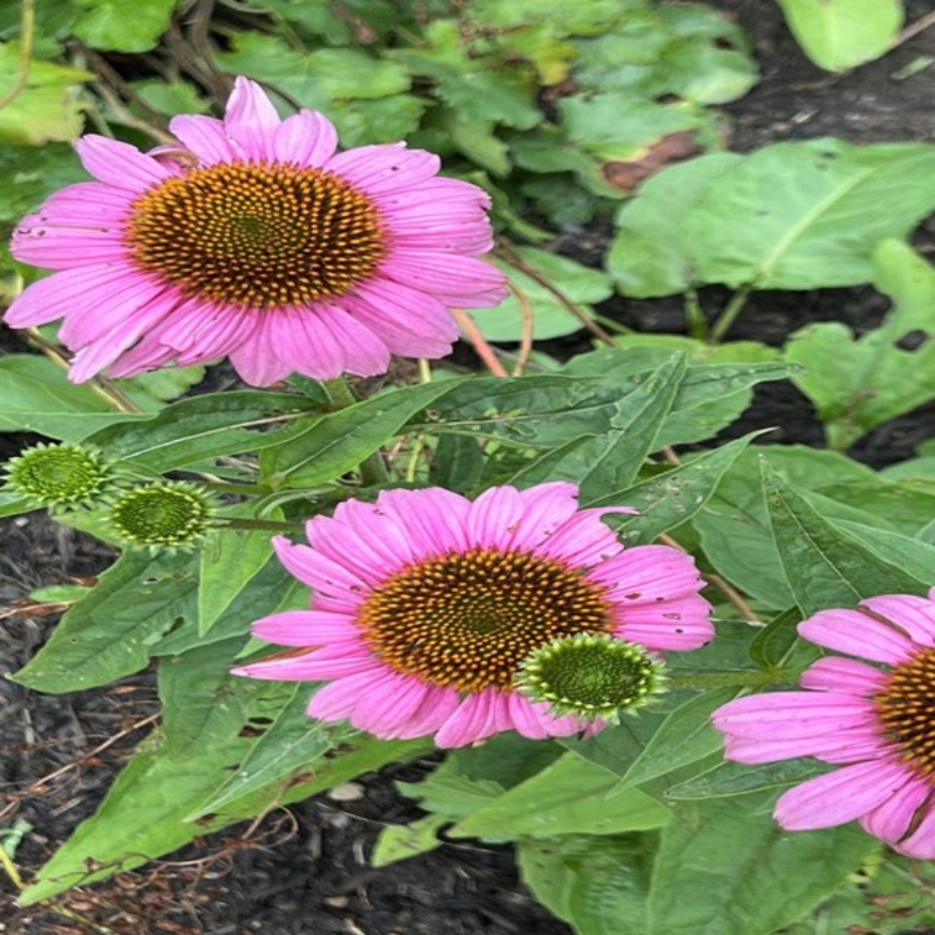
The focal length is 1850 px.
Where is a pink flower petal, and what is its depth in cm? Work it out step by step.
Location: (794, 715)
Opposite edges: (712, 719), (875, 712)
Span in the image = √((875 - 712)² + (719 - 712)²) = 163 px
Physical span ≈ 2.9 cm
Distance from the camera = focal length × physical span / span in the image = 1850 × 2.9 / 163 = 32.9 cm
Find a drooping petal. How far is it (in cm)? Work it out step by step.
Location: (839, 795)
Opposite edges: (776, 817), (907, 773)
Span in the image = √((907 - 776)² + (817 - 773)²) = 138 px
Physical span ≈ 2.4 cm
Distance from the camera = focal length × physical span / span in the image = 1850 × 2.4 / 138 = 32.2 cm
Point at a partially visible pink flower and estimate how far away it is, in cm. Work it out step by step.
Location: (468, 605)
Opposite edges: (257, 636), (700, 579)
Span in the image = √((700 - 257)² + (636 - 579)²) = 447 px
Physical span ≈ 8.4 cm
Distance from the camera = focal length × physical span / span in the image = 1850 × 8.4 / 447 = 34.8 cm
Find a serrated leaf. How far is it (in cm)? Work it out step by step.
Location: (563, 805)
Opposite edges: (449, 832), (662, 805)
Span in the image = √((662 - 449)² + (832 - 805)²) = 215 px
Physical span ≈ 5.0 cm
Distance from the camera = focal length × physical span / span in the image = 1850 × 5.0 / 215 = 43.0 cm
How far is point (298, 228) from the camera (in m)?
0.363
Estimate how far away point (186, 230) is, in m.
0.361
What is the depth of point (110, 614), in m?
0.408
